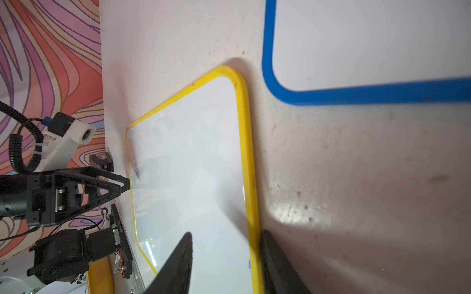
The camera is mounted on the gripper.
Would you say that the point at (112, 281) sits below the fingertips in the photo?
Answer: Yes.
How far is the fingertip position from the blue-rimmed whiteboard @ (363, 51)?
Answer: The fingertips are 10 centimetres from the blue-rimmed whiteboard @ (363, 51).
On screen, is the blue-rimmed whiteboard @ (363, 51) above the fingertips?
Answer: Yes.
